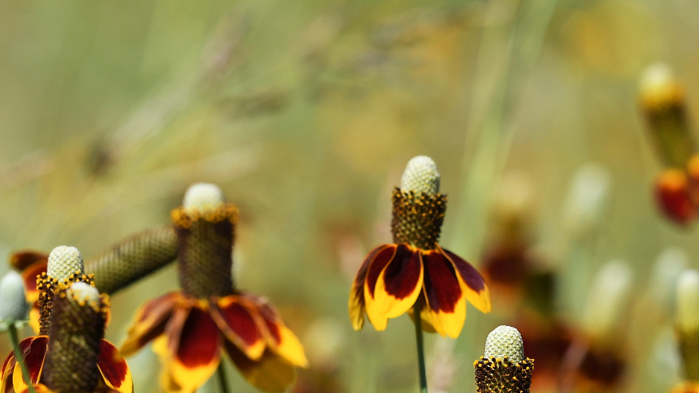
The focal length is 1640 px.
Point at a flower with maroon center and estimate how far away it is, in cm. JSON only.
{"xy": [212, 310], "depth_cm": 37.3}
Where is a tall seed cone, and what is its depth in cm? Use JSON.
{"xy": [134, 258], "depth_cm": 40.1}
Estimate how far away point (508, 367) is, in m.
0.366
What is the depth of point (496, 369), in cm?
36.6
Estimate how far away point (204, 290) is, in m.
0.377
